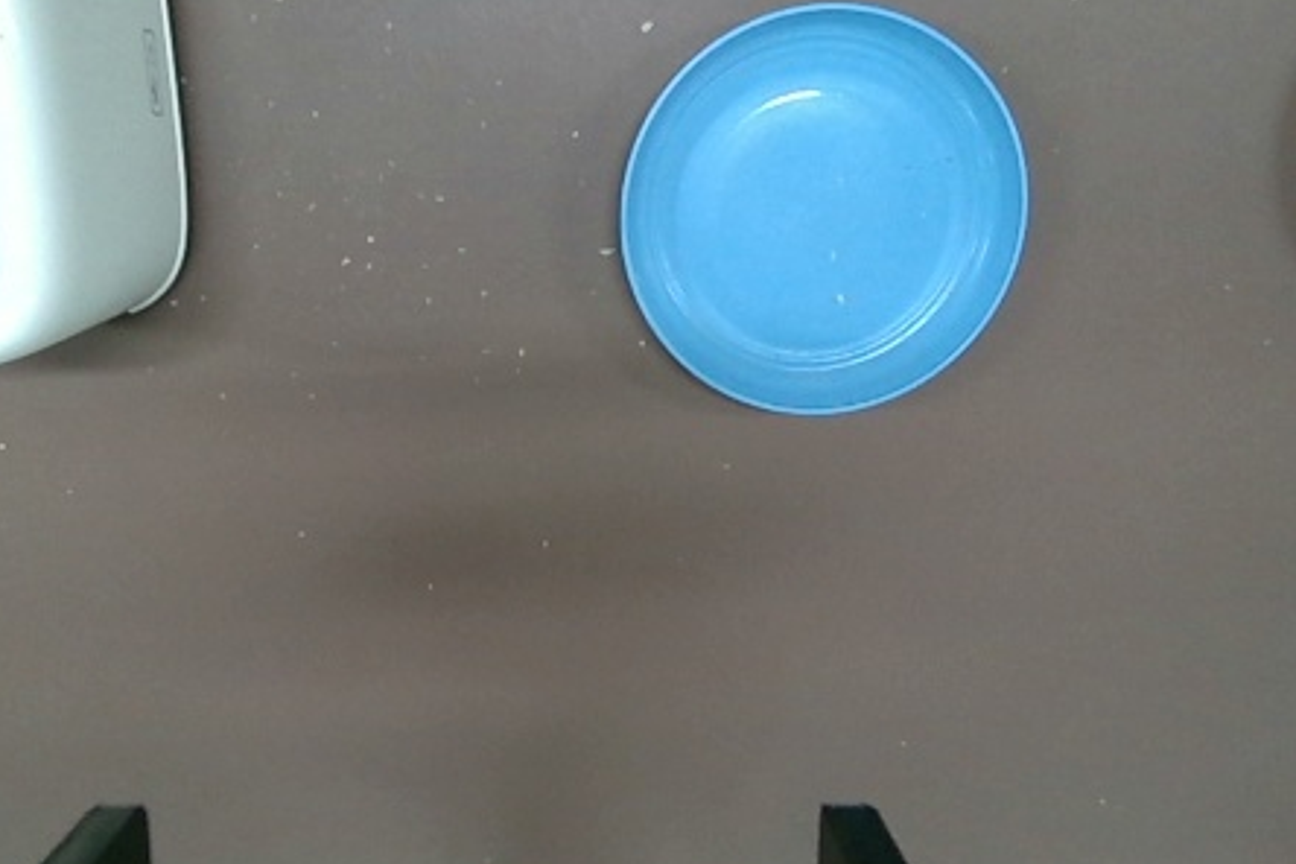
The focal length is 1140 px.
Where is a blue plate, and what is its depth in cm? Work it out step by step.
Position in the image: (824, 211)
Edges: (824, 4), (824, 415)
Apparent span = 415 − 4 = 411 px
True span ≈ 20.0 cm
Depth = focal length × true span ÷ apparent span = 1140 × 20.0 ÷ 411 = 55.5 cm
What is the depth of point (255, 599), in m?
0.627
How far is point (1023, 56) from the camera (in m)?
0.553
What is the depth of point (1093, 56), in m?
0.553
